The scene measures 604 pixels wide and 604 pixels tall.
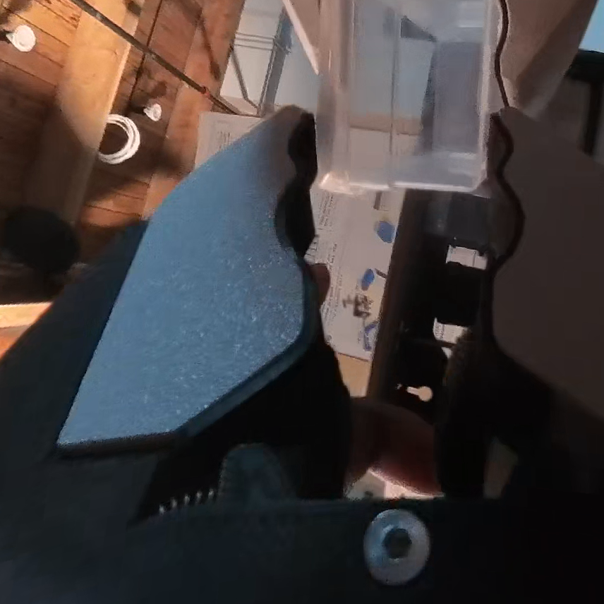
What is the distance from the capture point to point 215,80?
4.63 meters

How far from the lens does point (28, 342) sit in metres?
0.08

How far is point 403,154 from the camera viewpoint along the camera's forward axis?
0.12 m

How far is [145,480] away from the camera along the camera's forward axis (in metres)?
0.07

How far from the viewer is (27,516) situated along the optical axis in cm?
6.8

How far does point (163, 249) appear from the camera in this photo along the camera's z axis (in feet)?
0.30

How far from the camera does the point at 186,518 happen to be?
6.1cm
